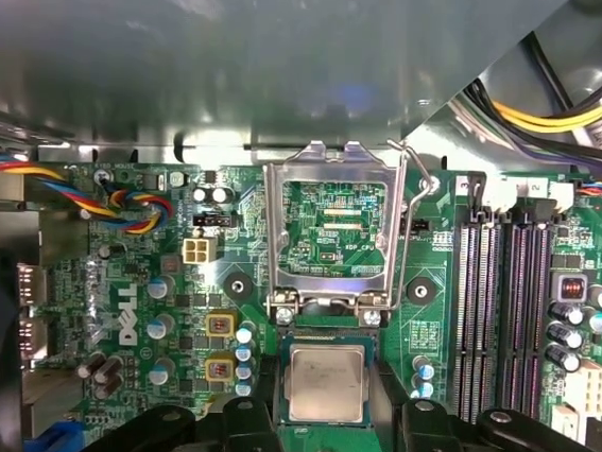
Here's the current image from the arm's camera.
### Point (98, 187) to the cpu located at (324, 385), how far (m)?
0.122 metres

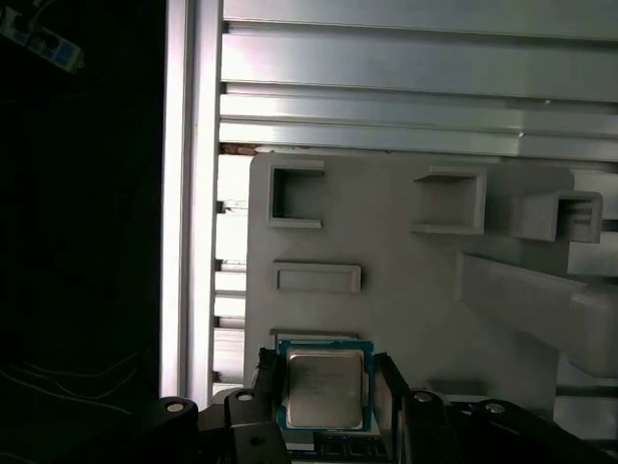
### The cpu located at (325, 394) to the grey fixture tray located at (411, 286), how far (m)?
0.133 metres

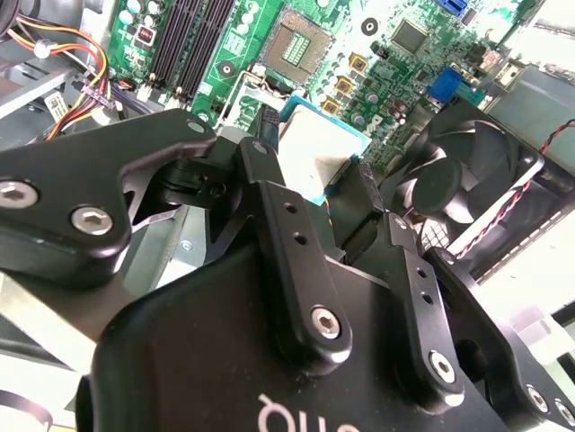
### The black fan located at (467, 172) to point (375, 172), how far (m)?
0.117 metres

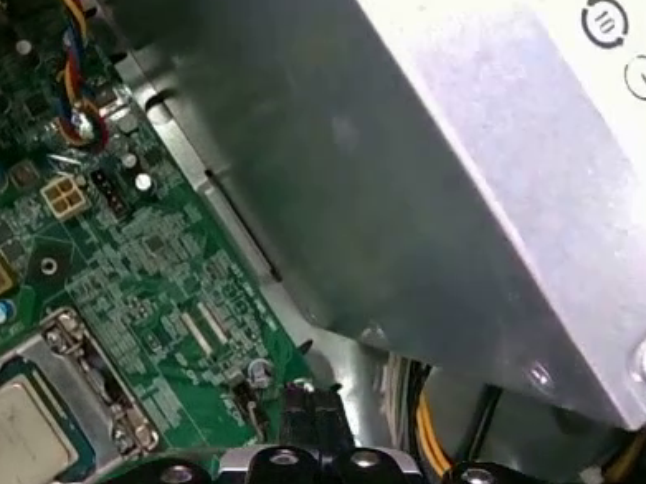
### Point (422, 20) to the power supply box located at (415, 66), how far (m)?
0.005 metres

